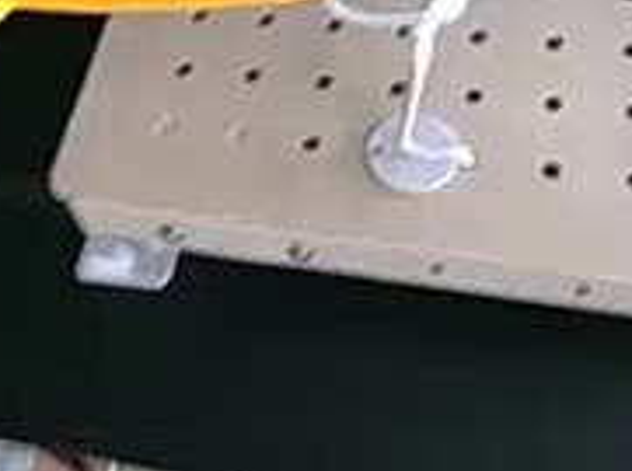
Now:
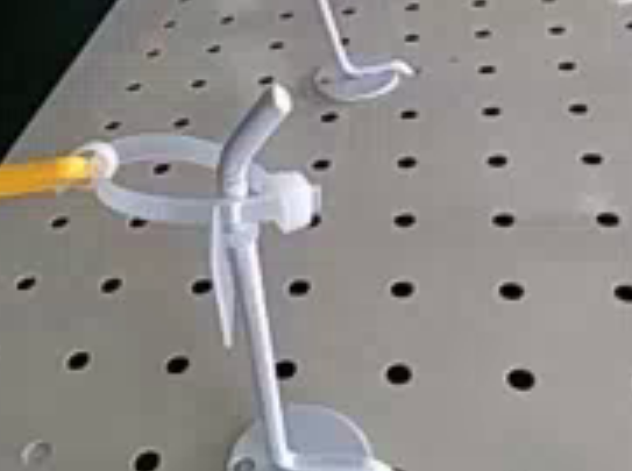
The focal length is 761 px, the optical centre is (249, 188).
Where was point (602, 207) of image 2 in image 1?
out of view
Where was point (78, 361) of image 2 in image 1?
[253, 75]
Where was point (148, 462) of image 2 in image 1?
[312, 143]
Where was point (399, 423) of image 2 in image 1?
[473, 128]
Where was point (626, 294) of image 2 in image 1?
[630, 51]
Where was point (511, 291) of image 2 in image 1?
[553, 44]
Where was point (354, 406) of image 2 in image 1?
[446, 116]
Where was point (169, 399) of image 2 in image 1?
[321, 104]
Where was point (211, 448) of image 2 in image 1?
[353, 137]
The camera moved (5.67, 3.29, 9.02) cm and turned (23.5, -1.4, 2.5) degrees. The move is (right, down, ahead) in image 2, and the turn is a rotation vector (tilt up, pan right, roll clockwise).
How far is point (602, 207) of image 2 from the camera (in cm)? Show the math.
Match in image 1: out of view, so can't triangulate
Depth by eye ≈ 22.3 cm
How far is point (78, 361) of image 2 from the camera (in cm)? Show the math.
Match in image 1: (253, 75)
Lens distortion: small
Without the rotation = (253, 75) rotated by (-23.5, 1.4, -2.5) degrees = (274, 392)
Disparity in x = 274 - 78 = 196 px
Pixels from centre = 274 - 249 = 25 px
Depth = (focal length · move right - pixels from centre · move ahead) / disparity = (761 · 5.67 - 25 · 9.02) / 196 = (4314.87 - 225.5) / 196 = 4089.37 / 196 = 20.9 cm
